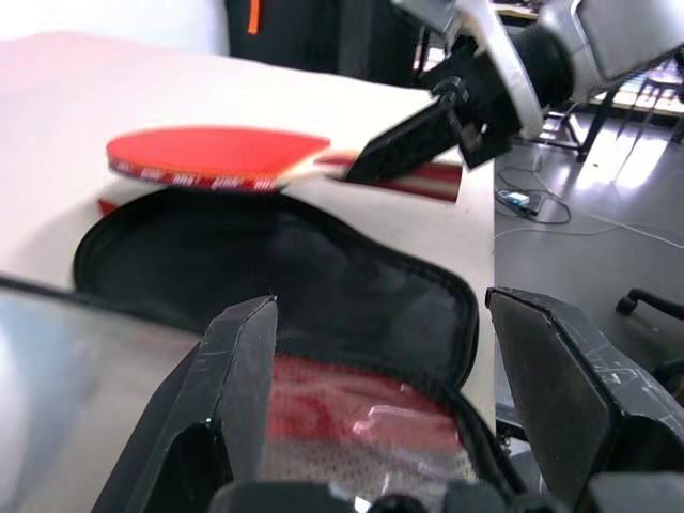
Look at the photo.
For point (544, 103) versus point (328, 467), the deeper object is point (544, 103).
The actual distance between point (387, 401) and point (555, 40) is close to 208 millimeters.
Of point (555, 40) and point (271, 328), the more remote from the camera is point (555, 40).
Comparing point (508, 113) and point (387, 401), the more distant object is point (508, 113).
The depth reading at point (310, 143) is 316 millimeters.
